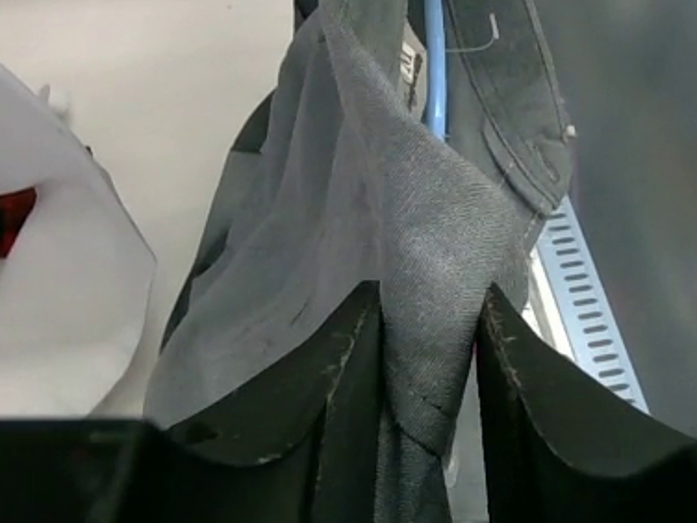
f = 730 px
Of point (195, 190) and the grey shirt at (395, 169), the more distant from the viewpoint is point (195, 190).
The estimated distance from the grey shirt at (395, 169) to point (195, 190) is 0.451 m.
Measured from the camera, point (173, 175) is 0.578 m away.
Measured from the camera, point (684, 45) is 0.646 m away.
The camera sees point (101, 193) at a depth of 0.449 m.
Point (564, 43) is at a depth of 0.645 m.
